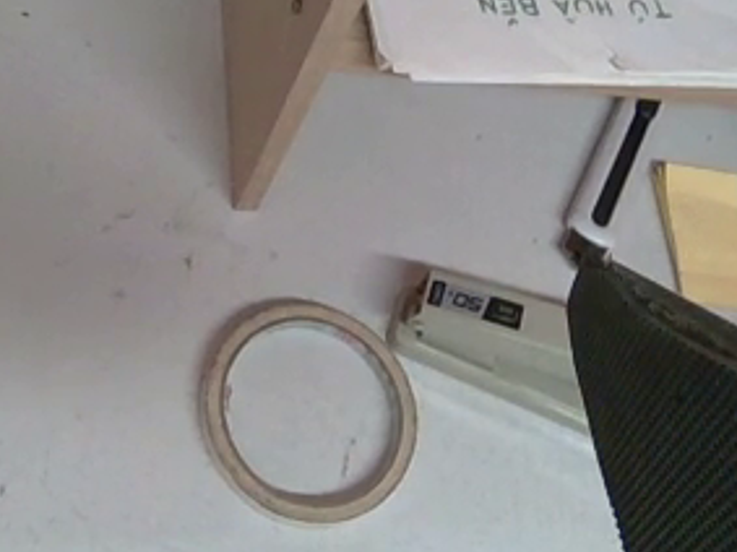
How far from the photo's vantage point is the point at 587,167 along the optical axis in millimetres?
549

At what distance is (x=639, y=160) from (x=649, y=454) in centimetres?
45.6

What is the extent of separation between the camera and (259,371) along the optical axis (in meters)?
0.440

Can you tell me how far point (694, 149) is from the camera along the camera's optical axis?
0.580 meters

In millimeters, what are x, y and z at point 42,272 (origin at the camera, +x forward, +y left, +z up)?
(426, 138, 2)

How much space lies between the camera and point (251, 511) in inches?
16.33

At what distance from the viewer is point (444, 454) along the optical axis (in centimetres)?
45.4

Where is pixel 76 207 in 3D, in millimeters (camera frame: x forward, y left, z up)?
(443, 129, 30)

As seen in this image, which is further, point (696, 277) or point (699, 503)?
point (696, 277)

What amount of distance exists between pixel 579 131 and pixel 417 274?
0.139 m

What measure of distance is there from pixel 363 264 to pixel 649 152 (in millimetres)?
186

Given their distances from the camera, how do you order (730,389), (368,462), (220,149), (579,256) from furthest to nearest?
(579,256) → (220,149) → (368,462) → (730,389)

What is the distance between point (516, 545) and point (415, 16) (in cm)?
22.3

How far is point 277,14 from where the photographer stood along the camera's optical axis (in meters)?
0.417

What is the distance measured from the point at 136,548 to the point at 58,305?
0.103 m

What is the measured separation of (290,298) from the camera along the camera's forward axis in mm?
460

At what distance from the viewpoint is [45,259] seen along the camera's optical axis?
1.406ft

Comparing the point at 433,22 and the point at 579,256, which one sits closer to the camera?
the point at 433,22

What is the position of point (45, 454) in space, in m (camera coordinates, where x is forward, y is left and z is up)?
(0.396, 0.126, -0.069)

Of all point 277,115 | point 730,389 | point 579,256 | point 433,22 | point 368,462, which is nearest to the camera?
point 730,389

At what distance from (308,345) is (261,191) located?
0.071 m

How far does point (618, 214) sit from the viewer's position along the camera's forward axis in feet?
1.767
